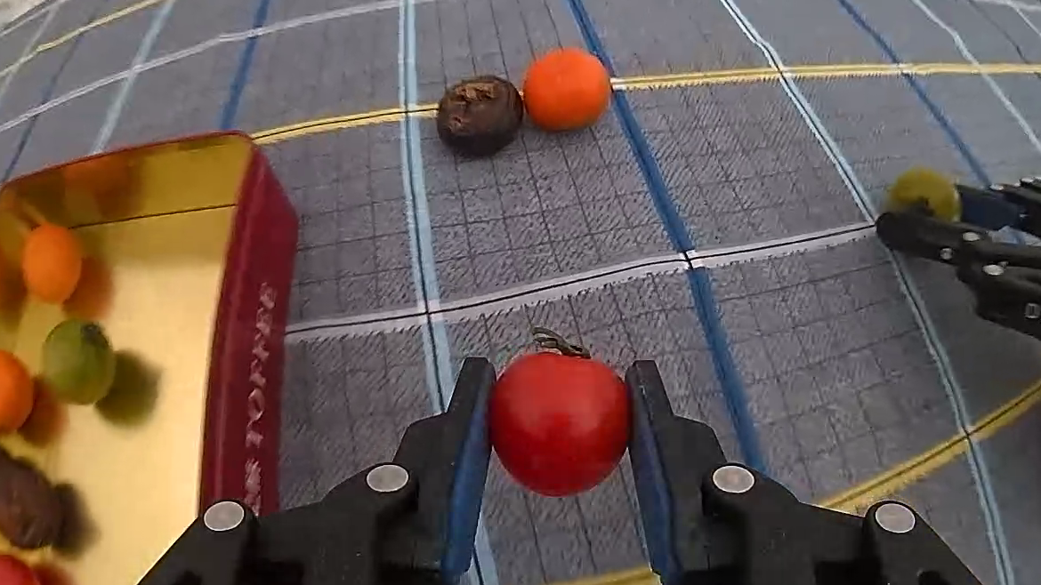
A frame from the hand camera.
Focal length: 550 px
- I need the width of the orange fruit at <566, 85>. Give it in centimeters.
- 4 centimeters
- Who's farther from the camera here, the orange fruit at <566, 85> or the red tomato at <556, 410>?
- The orange fruit
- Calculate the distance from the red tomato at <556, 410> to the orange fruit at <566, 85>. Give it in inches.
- 7 inches
